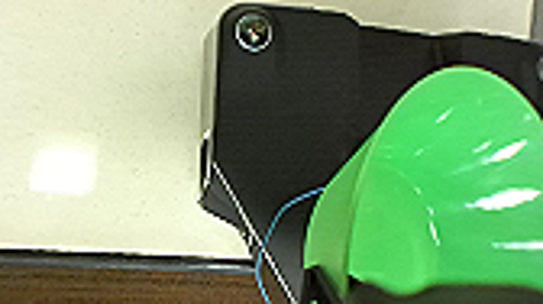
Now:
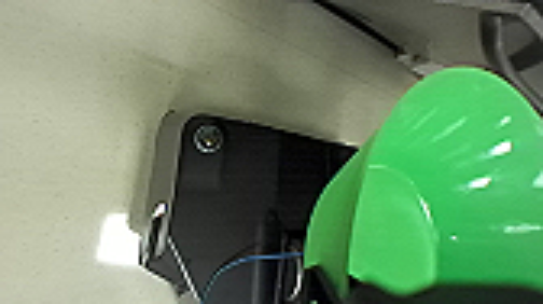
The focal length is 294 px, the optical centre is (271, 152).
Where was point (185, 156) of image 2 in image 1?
[225, 56]
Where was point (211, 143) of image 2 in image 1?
[258, 38]
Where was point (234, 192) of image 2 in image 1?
[295, 102]
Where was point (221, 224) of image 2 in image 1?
[281, 145]
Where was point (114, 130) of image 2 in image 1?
[168, 68]
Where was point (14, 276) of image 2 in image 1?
[97, 224]
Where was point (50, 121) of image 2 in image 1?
[105, 66]
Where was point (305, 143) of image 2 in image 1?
[398, 38]
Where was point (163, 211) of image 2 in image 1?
[206, 134]
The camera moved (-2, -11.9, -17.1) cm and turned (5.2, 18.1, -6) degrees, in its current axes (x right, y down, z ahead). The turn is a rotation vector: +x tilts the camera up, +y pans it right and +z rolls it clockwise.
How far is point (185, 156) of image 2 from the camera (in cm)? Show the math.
Match in image 1: (225, 56)
Lens distortion: small
Without the rotation = (225, 56) rotated by (-5.2, -18.1, 6) degrees = (134, 67)
Parallax in y = 67 − 156 = -89 px
Pixels from centre = 67 − 152 = -85 px
Depth = (focal length × move down − pixels from centre × move ahead) / parallax = (294 × (-11.9) − (-85) × (-17.1)) / (-89) = (-3498.6 − 1453.5) / (-89) = -4952.1 / (-89) = 55.6 cm
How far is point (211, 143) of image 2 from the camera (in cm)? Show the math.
Match in image 1: (258, 38)
Lens distortion: small
Without the rotation = (258, 38) rotated by (-5.2, -18.1, 6) degrees = (174, 56)
Parallax in y = 56 − 143 = -87 px
Pixels from centre = 56 − 152 = -96 px
Depth = (focal length × move down − pixels from centre × move ahead) / parallax = (294 × (-11.9) − (-96) × (-17.1)) / (-87) = (-3498.6 − 1641.6) / (-87) = -5140.2 / (-87) = 59.1 cm
